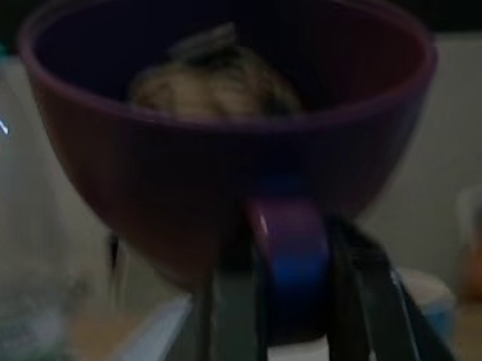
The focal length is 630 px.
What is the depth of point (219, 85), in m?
0.165
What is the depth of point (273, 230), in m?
0.096
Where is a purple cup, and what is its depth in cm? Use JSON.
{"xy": [224, 188], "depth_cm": 11.3}
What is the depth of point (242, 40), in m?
0.196
